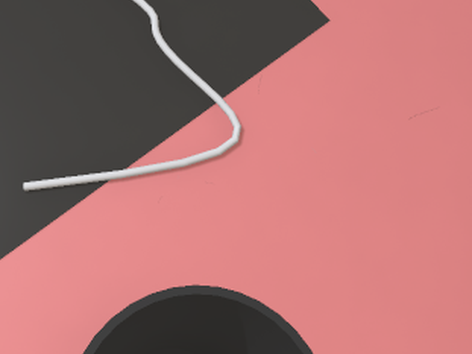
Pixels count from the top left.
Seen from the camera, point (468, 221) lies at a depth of 370 mm.
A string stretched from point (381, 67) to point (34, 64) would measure 195 mm.
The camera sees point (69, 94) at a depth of 348 mm.
